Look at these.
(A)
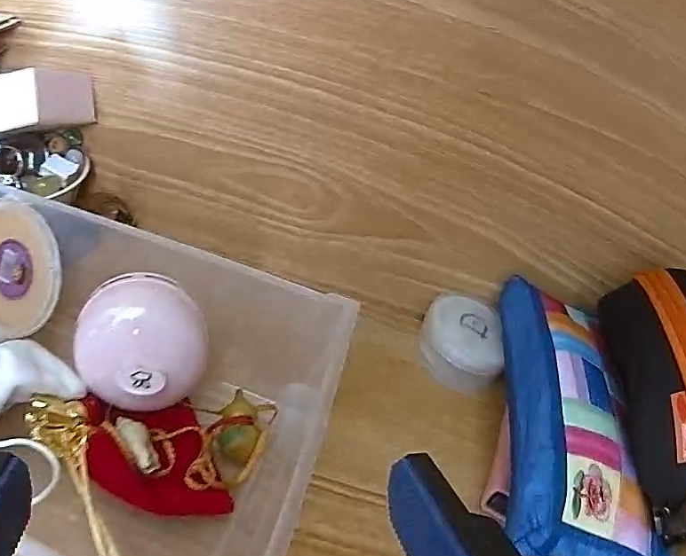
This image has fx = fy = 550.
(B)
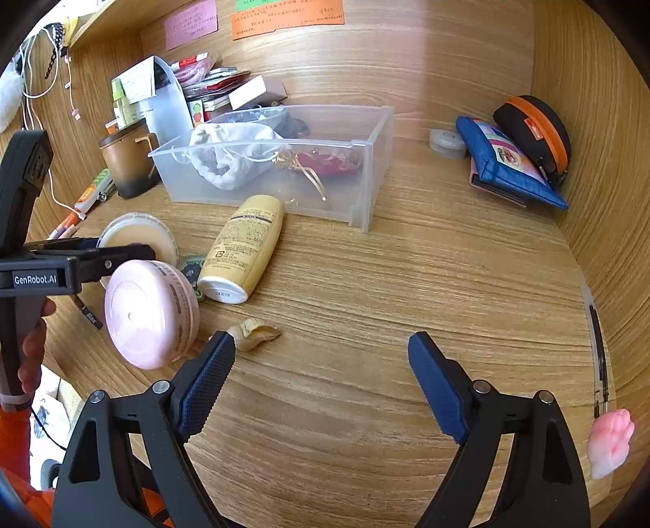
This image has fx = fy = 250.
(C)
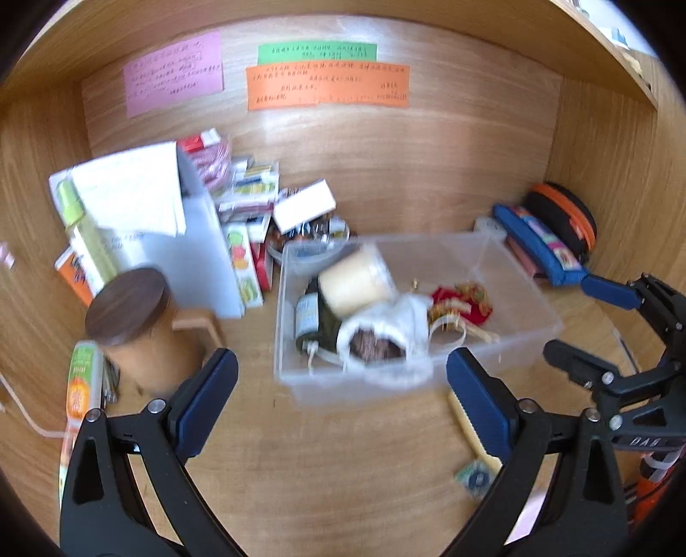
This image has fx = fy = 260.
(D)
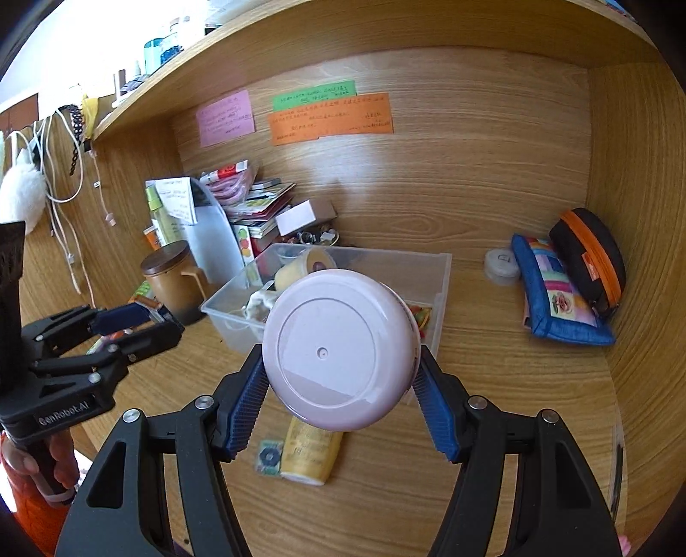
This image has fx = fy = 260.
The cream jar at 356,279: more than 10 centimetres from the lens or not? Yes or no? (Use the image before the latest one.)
yes

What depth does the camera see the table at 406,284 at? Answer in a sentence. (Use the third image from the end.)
Its depth is about 16.6 centimetres.

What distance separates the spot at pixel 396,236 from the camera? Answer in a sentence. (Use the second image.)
I'd estimate 20.1 centimetres.

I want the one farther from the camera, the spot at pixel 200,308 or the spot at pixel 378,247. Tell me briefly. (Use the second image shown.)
Probably the spot at pixel 378,247.

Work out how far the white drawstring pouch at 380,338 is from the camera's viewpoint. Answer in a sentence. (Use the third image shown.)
Its depth is about 20.5 centimetres.

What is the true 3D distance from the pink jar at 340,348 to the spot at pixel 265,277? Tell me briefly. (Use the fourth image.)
Roughly 31.2 centimetres in a straight line.

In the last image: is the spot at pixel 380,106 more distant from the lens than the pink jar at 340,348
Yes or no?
yes

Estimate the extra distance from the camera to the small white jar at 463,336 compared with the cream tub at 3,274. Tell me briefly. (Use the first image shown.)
About 13.4 centimetres.

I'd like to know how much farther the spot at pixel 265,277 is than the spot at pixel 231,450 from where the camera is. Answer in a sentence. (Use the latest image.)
Depth difference is 31.9 centimetres.

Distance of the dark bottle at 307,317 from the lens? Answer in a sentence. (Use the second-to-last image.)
That's 24.4 centimetres.

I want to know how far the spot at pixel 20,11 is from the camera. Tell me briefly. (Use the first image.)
29.5 centimetres or so.

